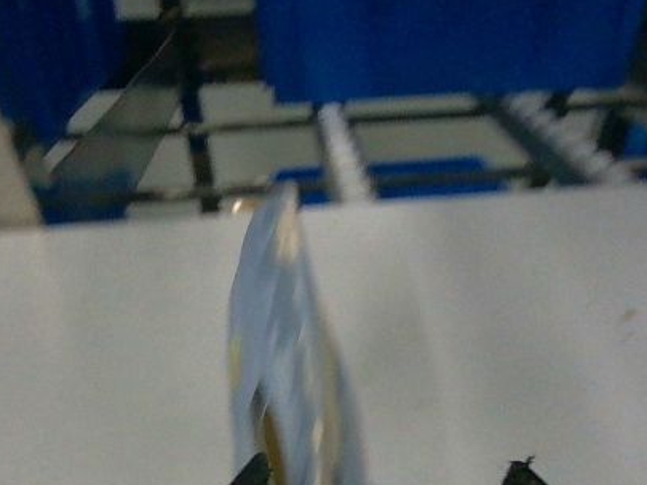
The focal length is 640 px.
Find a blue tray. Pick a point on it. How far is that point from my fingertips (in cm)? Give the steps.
Where the fingertips would meet: at (388, 473), depth ≈ 10.1 cm
Blue tray: at (547, 23), depth ≈ 75.7 cm
Forward = object depth − fingertip depth = 75.7 − 10.1 = 65.6 cm
Right of the fingertips ≈ 24.7 cm
Down from the fingertips ≈ -38.8 cm
Straight-line distance = √(forward² + right² + down²) = √(65.6² + 24.7² + (-38.8)²) = 80.1 cm
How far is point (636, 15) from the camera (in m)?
0.77
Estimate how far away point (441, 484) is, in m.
0.26
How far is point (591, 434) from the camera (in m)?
0.28
